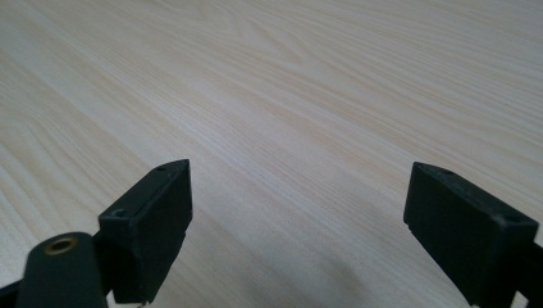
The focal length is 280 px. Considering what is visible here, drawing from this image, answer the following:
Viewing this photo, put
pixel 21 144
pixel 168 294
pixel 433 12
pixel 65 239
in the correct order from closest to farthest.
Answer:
pixel 65 239, pixel 168 294, pixel 21 144, pixel 433 12

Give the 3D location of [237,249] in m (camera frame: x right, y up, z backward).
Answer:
(-0.015, -0.042, -0.124)

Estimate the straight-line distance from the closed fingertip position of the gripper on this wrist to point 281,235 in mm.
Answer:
34

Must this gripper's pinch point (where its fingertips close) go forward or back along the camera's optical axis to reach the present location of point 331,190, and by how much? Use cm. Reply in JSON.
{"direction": "forward", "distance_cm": 3.2}

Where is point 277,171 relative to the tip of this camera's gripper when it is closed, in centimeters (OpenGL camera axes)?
(-0.5, -0.1, -3.7)

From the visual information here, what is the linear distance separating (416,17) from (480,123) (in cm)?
13.3

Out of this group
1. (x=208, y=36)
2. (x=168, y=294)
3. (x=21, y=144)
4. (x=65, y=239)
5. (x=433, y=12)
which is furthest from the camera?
(x=433, y=12)

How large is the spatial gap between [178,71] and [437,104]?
179 millimetres

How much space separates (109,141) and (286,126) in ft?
0.330

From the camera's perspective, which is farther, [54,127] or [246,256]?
[54,127]

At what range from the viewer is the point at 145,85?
0.182 metres

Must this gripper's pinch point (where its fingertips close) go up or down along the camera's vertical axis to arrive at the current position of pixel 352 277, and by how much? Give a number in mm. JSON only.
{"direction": "down", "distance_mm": 45}

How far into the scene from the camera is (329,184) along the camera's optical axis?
14.7cm

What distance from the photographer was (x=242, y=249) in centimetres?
12.4

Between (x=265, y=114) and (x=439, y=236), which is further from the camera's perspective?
(x=265, y=114)

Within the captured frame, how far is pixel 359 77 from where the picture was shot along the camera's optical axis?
201 mm

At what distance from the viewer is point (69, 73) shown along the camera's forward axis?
0.604ft

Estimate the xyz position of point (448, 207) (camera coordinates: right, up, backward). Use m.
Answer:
(0.049, -0.014, -0.076)

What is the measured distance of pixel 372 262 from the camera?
12.4cm

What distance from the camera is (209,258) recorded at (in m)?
0.121

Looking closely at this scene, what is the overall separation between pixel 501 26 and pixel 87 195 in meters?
0.362

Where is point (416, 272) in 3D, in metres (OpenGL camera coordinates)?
(0.065, -0.052, -0.123)

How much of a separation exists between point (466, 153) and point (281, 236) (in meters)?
0.124

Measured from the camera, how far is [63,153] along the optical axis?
5.81 inches

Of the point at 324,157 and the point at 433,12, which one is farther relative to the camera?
the point at 433,12

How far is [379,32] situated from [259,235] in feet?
0.672

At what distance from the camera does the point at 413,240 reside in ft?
0.430
